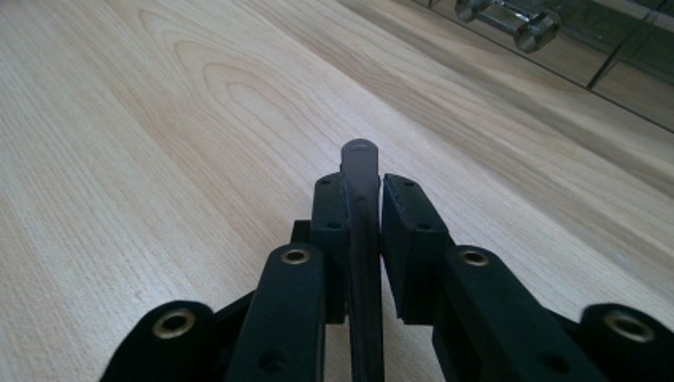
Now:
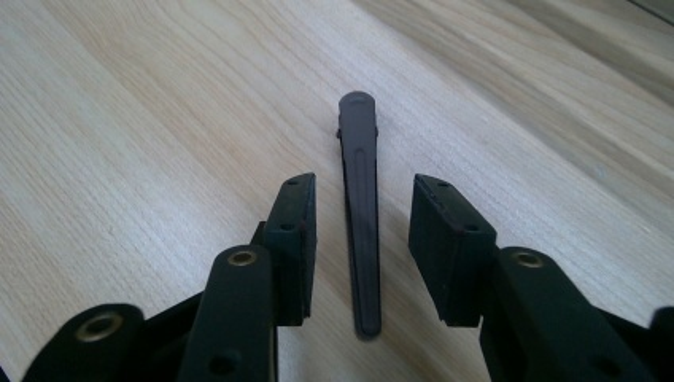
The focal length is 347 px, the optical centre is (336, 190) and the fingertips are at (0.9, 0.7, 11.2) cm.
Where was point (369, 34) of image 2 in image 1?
[397, 126]
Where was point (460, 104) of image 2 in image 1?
[482, 190]
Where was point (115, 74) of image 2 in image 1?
[164, 147]
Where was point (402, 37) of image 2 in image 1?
[427, 131]
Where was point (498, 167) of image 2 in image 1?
[525, 250]
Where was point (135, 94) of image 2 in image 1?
[180, 166]
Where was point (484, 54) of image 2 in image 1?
[500, 149]
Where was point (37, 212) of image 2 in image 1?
[67, 271]
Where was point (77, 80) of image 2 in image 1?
[128, 150]
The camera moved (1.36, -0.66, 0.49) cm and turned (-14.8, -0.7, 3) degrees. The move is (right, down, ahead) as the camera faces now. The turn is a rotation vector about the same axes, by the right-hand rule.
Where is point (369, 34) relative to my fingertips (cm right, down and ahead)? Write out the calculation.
Match in image 1: (397, 126)
Lens distortion: small
With the camera's turn undone = (397, 126) rotated by (14.8, 0.7, -3) degrees = (401, 22)
Disparity in x = 401 - 369 = 32 px
Pixels from centre = 401 - 336 = 65 px
Depth = (focal length * move right - pixels from centre * move ahead) / disparity = (347 * 1.36 - 65 * 0.49) / 32 = (471.92 - 31.85) / 32 = 440.07 / 32 = 13.8 cm
Right of the camera = (x - centre x) * depth / focal length = (369 - 336) * 13.8 / 347 = 1.3 cm
Down from the camera = (y - centre y) * depth / focal length = (34 - 190) * 13.8 / 347 = -6.2 cm
From the fingertips = (right, down, depth) - fingertips = (1.3, -6.2, 13.8) - (0.9, 0.7, 11.2) = (0.4, -6.9, 2.6) cm
Would closing now pinch that exact spot? no
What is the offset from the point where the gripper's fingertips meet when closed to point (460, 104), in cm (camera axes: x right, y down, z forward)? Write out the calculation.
Match in image 1: (482, 190)
Lens distortion: small
With the camera's turn undone = (482, 190) rotated by (14.8, 0.7, -3) degrees = (490, 90)
Disparity in x = 490 - 460 = 30 px
Pixels from centre = 490 - 336 = 154 px
Depth = (focal length * move right - pixels from centre * move ahead) / disparity = (347 * 1.36 - 154 * 0.49) / 30 = (471.92 - 75.46) / 30 = 396.46 / 30 = 13.2 cm
Right of the camera = (x - centre x) * depth / focal length = (460 - 336) * 13.2 / 347 = 4.7 cm
Down from the camera = (y - centre y) * depth / focal length = (104 - 190) * 13.2 / 347 = -3.3 cm
From the fingertips = (right, down, depth) - fingertips = (4.7, -3.3, 13.2) - (0.9, 0.7, 11.2) = (3.8, -4.0, 2.0) cm
Would closing now pinch that exact spot? no
